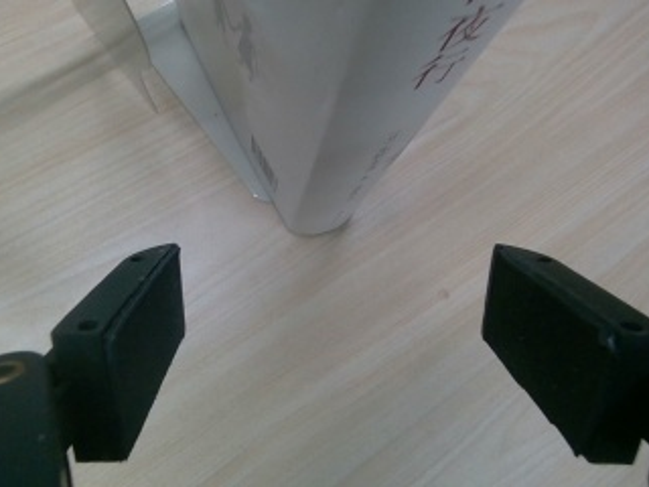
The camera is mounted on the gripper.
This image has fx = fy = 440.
Input: Between pixel 224,191 and pixel 572,110, what's closest to the camera?
Output: pixel 224,191
Input: Depth of pixel 104,364 from the viewer, in cm?
Output: 6.3
Input: depth check: pixel 232,321 vs pixel 603,412, which is farther
Output: pixel 232,321
Input: How far is pixel 37,212 from me, looking through this camera, in cm?
Output: 21.4
Input: Pixel 329,240 is how far from the camera, in cm?
Output: 23.9
